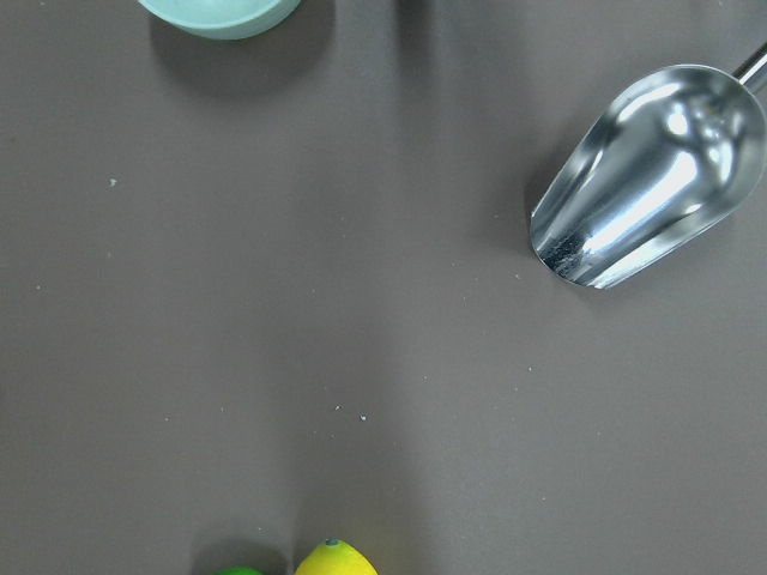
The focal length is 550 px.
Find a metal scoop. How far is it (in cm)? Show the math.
Location: (646, 175)
Edge pixels: (617, 96), (703, 231)
Size in pixels = √((703 − 617)² + (231 − 96)²) = 160 px
Real size ≈ 10.1 cm
Depth = focal length × real size ÷ size in pixels = 550 × 10.1 ÷ 160 = 34.7 cm
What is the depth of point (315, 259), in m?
0.39
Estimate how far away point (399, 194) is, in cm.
38.7
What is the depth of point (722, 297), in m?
0.37
